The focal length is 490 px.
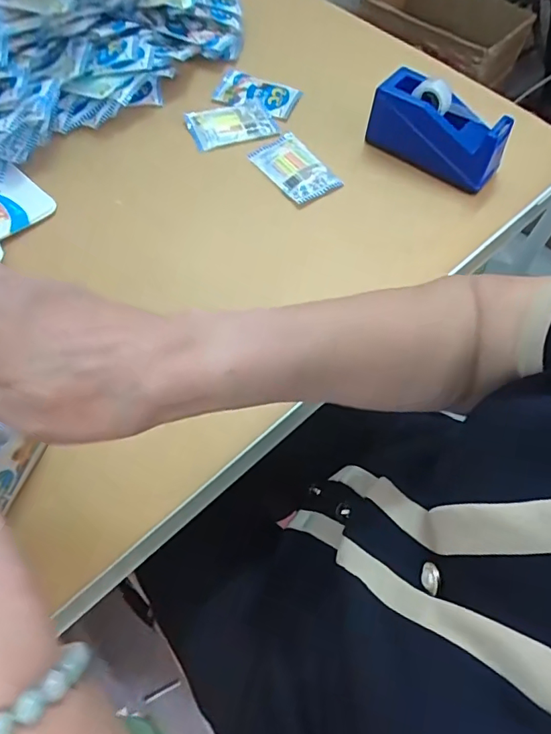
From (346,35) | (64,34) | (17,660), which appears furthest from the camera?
(346,35)

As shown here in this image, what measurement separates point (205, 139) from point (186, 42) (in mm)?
177

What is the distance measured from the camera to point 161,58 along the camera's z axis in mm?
607

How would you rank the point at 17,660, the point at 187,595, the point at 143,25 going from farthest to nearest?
1. the point at 143,25
2. the point at 187,595
3. the point at 17,660

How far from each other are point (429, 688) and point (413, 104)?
536mm

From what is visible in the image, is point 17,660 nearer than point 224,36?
Yes

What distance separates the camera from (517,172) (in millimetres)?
754

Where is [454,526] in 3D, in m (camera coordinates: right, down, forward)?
(0.094, 0.083, 0.258)

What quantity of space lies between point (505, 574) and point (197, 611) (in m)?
0.349

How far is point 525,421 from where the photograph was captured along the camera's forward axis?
0.807 feet

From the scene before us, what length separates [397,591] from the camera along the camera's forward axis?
0.898 ft

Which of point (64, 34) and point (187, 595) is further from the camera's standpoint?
point (64, 34)

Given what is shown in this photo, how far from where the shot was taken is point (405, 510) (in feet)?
1.142

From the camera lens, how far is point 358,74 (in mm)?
874

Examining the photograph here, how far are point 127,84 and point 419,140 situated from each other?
1.133 ft

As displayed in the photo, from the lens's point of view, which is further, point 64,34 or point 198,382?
point 64,34

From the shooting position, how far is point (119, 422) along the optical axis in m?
0.208

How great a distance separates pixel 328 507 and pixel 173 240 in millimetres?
356

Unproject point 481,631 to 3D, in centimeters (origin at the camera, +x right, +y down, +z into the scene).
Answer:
(9.0, 11.6, 21.6)

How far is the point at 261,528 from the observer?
1.653ft

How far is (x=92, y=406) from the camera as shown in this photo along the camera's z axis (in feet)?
0.662

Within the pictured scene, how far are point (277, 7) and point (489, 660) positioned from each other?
955mm

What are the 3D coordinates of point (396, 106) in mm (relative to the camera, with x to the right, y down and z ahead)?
(134, -290, 547)
